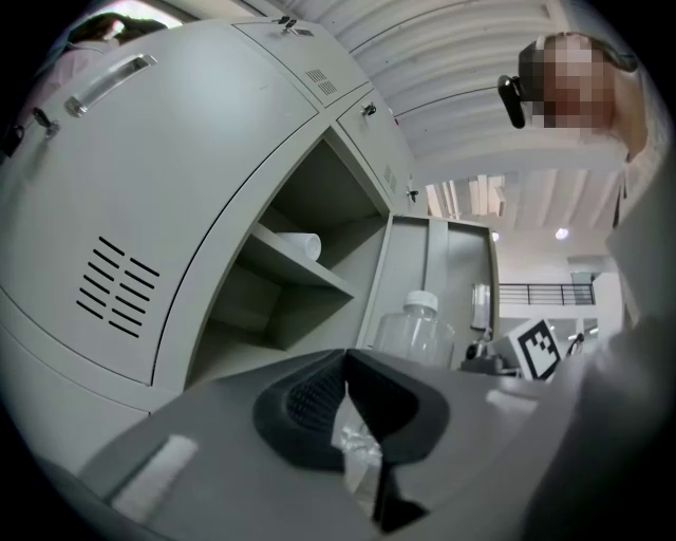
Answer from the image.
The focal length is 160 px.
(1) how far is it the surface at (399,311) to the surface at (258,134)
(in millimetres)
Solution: 350 millimetres
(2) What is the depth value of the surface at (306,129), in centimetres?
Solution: 18.8 centimetres
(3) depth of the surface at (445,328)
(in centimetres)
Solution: 13.3 centimetres
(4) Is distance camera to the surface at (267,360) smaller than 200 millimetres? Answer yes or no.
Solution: No
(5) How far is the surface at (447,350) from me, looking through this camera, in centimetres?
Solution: 12.6 centimetres
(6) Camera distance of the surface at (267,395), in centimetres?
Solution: 5.1 centimetres
